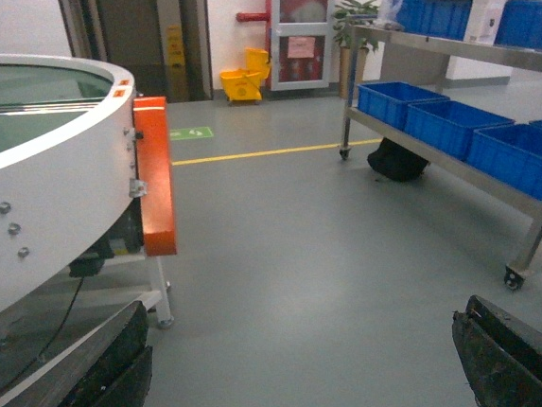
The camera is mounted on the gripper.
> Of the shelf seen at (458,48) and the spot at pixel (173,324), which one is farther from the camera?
The shelf seen at (458,48)
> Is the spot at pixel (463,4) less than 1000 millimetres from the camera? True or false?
False
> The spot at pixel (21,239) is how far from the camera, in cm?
Approx. 64.7 centimetres
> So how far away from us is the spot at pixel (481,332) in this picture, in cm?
Approx. 9.0 centimetres
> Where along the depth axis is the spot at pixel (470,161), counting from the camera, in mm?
Approx. 1779 millimetres
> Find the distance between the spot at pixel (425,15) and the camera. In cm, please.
Approx. 205.5 centimetres
